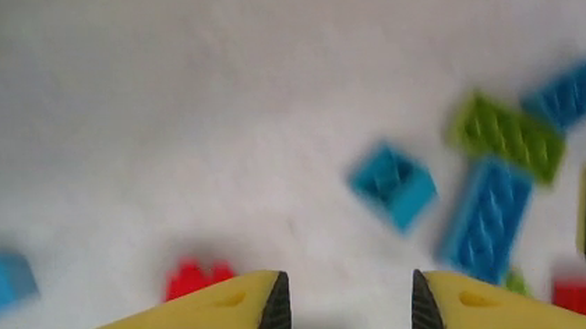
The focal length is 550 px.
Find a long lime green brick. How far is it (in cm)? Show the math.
Position in the image: (487, 127)
Opposite edges: (457, 116), (560, 163)
Size in pixels = √((560 - 457)² + (163 - 116)²) = 113 px
Physical size ≈ 6.6 cm
Distance = focal length · physical size / size in pixels = 550 · 6.6 / 113 = 32.1 cm
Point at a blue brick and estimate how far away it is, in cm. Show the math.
Position in the image: (482, 237)
Opposite edges: (459, 206), (516, 231)
Size in pixels = √((516 - 459)² + (231 - 206)²) = 62 px
Physical size ≈ 3.4 cm
Distance = focal length · physical size / size in pixels = 550 · 3.4 / 62 = 30.2 cm
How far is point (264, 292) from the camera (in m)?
0.079
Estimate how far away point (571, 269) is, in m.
0.318
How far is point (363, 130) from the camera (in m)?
0.313
